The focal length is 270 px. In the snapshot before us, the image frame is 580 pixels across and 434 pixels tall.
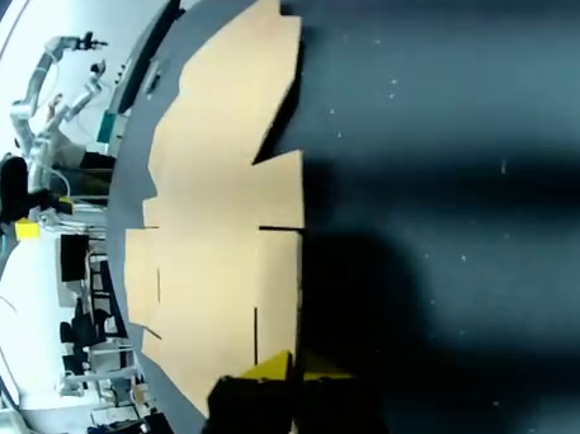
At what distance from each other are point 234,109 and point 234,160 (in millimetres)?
48

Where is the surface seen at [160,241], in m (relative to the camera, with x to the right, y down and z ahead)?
(-0.144, 0.024, 0.271)

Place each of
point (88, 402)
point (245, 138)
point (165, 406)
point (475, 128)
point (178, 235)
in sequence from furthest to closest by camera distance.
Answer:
point (88, 402) → point (165, 406) → point (178, 235) → point (245, 138) → point (475, 128)

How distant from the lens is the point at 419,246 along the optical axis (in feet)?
0.334

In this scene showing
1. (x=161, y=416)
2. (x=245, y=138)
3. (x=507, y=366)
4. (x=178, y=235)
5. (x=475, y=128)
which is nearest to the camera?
(x=507, y=366)

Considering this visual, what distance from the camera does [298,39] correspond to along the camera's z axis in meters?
0.163

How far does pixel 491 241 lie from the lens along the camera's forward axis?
81 mm

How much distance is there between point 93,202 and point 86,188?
16.1 centimetres

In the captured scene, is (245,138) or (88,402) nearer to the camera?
(245,138)

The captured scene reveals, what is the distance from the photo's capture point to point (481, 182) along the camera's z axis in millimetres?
86

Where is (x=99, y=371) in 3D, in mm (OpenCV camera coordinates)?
(-2763, 2088, 2590)

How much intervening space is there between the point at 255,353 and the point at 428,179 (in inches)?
5.40

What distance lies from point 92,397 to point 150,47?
4.348 metres

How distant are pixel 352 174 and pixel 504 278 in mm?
86

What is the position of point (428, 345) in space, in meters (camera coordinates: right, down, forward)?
(0.059, 0.052, 0.091)

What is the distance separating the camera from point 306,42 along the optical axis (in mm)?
166

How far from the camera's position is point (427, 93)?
106 millimetres

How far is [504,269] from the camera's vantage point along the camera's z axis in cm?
7.6

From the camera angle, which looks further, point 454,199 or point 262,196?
point 262,196

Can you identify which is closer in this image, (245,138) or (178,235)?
(245,138)

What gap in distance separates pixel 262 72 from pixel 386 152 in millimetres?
123

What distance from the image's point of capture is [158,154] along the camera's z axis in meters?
0.311

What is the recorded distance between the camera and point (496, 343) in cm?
7.1
